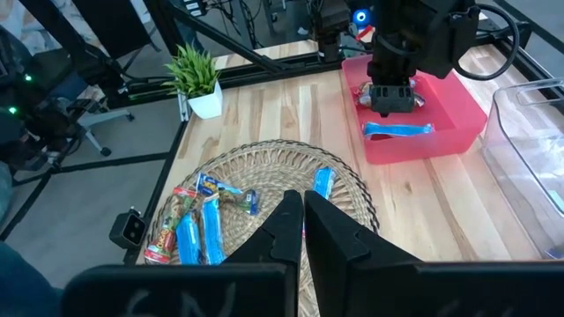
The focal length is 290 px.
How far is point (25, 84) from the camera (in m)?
1.672
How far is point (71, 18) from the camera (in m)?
2.399
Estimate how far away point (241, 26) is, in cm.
169.8
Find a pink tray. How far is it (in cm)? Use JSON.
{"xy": [451, 110], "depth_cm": 51.7}
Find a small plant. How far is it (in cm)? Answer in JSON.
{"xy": [195, 73], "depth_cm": 59.9}
